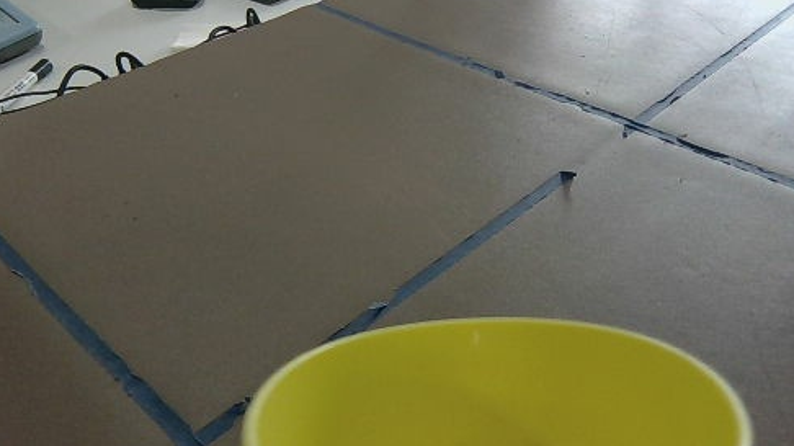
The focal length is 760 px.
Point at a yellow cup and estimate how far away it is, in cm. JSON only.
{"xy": [513, 430], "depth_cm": 15.4}
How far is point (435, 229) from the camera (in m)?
0.493
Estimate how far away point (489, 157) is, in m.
0.565
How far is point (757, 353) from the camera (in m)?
0.395
